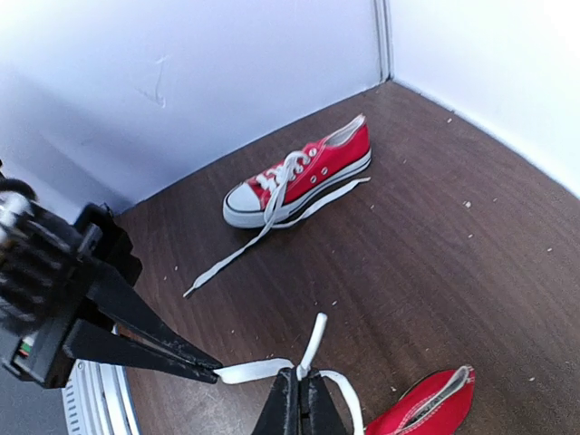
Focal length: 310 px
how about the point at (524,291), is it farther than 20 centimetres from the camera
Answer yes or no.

Yes

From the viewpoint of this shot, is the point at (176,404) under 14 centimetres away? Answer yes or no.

No

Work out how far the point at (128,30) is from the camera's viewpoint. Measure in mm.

397 millimetres

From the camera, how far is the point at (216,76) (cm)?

52.9 centimetres

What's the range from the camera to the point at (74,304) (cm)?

11.2 centimetres

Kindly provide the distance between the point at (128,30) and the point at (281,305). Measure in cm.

49.4 centimetres

